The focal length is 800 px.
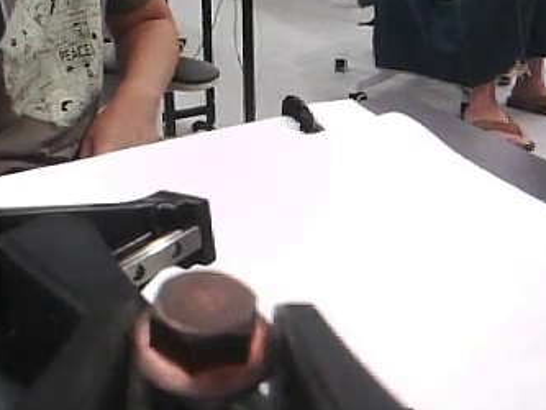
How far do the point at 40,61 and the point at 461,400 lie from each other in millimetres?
529

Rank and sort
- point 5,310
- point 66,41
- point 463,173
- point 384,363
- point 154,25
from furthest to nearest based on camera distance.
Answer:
point 154,25
point 66,41
point 463,173
point 384,363
point 5,310

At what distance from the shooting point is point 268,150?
77.9 cm

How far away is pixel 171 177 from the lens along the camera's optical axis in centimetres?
72.6

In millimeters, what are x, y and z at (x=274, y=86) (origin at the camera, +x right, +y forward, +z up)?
(7, 2908, 433)

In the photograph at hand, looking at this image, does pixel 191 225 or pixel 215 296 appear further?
pixel 191 225

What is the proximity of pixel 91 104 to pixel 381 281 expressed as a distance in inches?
16.82

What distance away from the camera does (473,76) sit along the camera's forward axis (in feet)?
7.65

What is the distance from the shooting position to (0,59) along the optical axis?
0.75 m

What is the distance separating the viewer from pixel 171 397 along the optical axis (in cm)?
11.1

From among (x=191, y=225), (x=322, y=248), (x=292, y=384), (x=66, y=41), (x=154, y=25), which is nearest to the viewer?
(x=292, y=384)

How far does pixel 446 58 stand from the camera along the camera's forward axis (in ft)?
7.77

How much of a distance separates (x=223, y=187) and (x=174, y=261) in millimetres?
488

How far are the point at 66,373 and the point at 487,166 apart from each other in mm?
701

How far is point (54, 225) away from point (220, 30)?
10.134ft

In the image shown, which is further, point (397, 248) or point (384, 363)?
point (397, 248)

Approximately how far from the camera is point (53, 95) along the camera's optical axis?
0.82 meters

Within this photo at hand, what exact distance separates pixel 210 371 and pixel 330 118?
0.75 metres

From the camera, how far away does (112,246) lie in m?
0.22

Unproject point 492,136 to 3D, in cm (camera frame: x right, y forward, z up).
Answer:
(21.6, 81.5, 6.8)

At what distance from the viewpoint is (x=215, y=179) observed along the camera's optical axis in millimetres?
723

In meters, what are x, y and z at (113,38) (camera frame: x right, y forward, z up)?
(-0.204, 1.007, 0.214)
